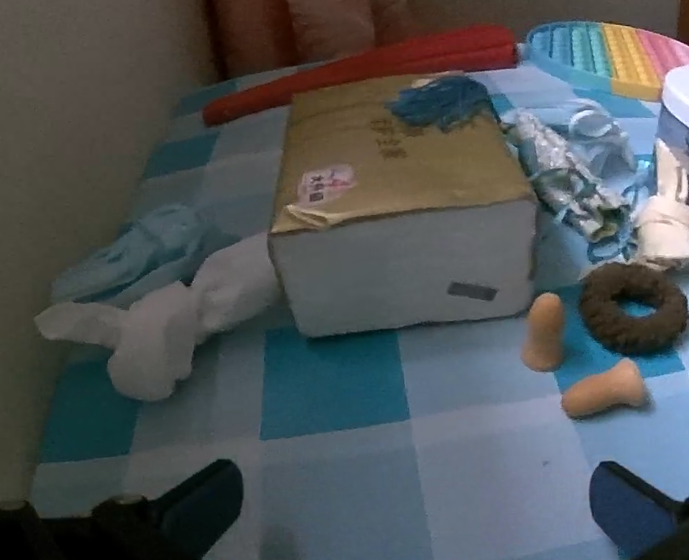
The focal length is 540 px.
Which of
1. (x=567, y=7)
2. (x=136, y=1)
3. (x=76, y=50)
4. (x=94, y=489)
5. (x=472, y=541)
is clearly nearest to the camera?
(x=472, y=541)

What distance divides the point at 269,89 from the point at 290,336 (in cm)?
27.3

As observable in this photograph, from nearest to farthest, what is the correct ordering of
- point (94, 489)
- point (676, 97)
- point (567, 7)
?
point (94, 489) → point (676, 97) → point (567, 7)

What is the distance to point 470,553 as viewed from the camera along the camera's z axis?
14.4 cm

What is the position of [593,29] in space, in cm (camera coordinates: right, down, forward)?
(25.6, -28.1, 49.1)

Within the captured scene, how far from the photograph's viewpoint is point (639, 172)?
269 millimetres

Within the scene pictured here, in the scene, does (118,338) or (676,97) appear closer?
(118,338)

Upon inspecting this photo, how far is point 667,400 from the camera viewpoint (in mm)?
169

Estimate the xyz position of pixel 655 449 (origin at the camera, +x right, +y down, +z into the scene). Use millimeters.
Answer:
(107, 57, 156)

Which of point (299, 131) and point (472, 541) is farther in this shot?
point (299, 131)

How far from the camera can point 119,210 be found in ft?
1.096

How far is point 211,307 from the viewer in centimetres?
21.5

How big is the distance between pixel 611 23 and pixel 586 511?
1.267m

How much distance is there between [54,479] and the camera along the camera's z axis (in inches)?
7.47

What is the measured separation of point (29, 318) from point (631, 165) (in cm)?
33.1

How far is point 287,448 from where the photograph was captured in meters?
0.185

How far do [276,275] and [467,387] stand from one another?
0.081 m

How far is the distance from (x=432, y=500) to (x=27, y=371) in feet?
0.601

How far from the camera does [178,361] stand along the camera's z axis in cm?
20.1

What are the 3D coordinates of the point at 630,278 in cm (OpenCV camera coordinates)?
(11.8, -0.3, 20.2)

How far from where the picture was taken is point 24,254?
0.224 meters

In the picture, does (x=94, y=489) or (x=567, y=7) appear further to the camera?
(x=567, y=7)

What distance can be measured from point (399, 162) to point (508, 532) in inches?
5.39
